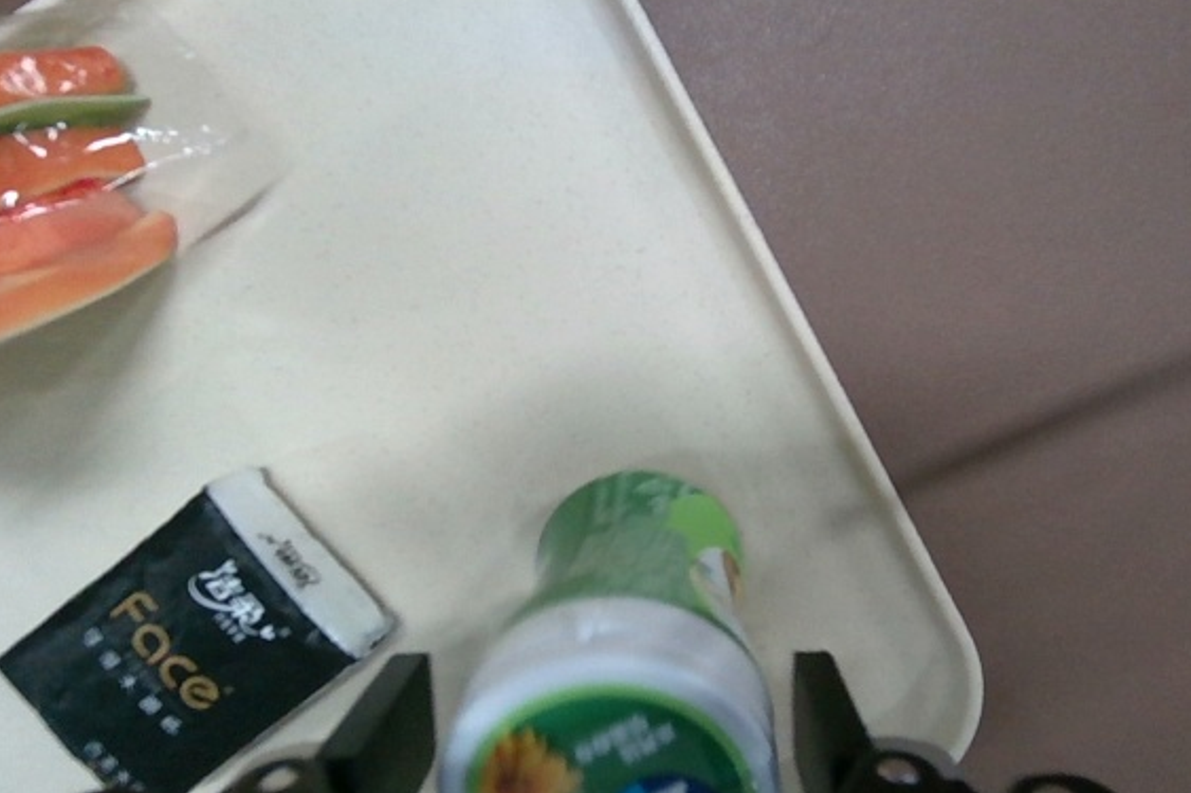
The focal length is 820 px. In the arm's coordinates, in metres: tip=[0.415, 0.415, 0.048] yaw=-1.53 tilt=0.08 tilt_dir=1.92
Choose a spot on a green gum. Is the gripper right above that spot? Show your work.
Green gum: pixel (616, 701)
Going straight down, the gripper lands at: (618, 676)
Error right in the image ≈ 0.005 m
Error up in the image ≈ 0.013 m (as if seen from straight overhead; perspective puts the point's pixel below the landing spot)
Image right, in the arm's axes = (cos(yaw), sin(yaw)) = (cos(-1.53), sin(-1.53)) = (0.041, -0.999)
Image up, in the arm's axes = (-sin(yaw), cos(yaw)) = (0.999, 0.041)
Move = error right · image right + error up · image up = 0.005 · (0.041, -0.999) + 0.013 · (0.999, 0.041) = (0.013, -0.004) m
Goal = tip + move = (0.415, 0.415) + (0.013, -0.004) = (0.428, 0.411) m
Length of the move = √(0.013² + (-0.004)²) = 0.014 m
Lined up (within 0.02 m)? 0.014 < 0.02, so yes
